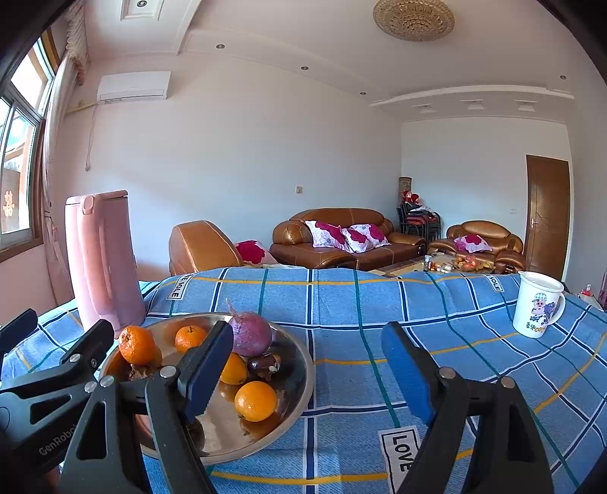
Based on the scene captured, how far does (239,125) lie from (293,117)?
2.502 ft

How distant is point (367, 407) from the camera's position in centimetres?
18.9

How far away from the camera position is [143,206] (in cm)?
183.6

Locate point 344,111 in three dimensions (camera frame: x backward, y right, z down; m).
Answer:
(-3.092, 0.600, -2.370)

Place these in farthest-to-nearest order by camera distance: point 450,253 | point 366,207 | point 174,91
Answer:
1. point 366,207
2. point 450,253
3. point 174,91

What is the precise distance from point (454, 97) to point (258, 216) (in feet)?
11.609

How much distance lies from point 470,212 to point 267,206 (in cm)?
335.0

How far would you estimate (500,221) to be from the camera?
2834mm

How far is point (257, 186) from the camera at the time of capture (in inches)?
100.61

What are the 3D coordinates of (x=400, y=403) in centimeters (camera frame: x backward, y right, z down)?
(-18.9, 9.4, 14.2)

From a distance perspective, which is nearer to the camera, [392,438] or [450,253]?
[392,438]

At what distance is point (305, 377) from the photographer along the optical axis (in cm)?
19.9

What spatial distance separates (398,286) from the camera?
0.369 meters

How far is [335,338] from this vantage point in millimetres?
313

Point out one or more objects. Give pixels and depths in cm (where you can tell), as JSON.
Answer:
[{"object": "purple onion-like bulb", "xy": [250, 333], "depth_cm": 22.6}, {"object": "round metal plate", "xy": [304, 365], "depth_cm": 21.8}, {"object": "tall pink kettle", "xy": [101, 258]}, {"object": "white cartoon mug", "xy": [537, 304]}]

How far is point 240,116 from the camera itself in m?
2.225

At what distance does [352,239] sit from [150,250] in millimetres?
2192

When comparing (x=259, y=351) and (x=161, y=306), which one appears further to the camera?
(x=161, y=306)
